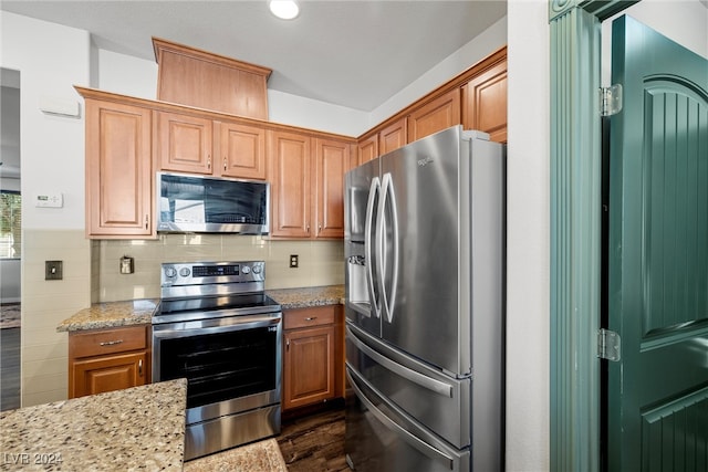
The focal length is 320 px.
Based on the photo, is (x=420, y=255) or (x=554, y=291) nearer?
(x=554, y=291)

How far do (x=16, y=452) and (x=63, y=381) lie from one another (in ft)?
6.69

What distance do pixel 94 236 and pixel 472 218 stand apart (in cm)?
230

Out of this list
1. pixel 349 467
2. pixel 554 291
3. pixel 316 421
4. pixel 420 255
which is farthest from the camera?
pixel 316 421

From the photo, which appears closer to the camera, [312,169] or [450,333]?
[450,333]

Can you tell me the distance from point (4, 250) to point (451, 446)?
329 inches

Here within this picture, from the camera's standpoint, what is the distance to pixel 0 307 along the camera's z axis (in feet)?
18.5

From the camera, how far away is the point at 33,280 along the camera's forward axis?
2014 millimetres

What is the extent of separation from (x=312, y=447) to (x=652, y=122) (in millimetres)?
2433

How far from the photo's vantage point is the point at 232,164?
95.8 inches

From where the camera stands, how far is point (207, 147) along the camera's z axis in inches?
92.4

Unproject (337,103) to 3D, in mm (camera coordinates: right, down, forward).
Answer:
(-162, -1342, 3203)

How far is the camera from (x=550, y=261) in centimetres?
104

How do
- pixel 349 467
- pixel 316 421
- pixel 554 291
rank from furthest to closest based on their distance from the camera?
pixel 316 421, pixel 349 467, pixel 554 291

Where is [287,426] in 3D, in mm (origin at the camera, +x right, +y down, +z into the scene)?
(-498, 1417, 2359)

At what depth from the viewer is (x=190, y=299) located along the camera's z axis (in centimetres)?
241

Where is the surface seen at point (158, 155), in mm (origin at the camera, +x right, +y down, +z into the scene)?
(-1363, -564, 2211)

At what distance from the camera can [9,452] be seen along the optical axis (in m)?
0.58

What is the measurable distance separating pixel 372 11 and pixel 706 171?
1.82 m

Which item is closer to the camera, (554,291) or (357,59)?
(554,291)

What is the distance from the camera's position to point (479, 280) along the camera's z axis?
1190 millimetres

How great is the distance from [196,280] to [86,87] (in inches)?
56.8

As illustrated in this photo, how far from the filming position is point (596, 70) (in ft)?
3.27
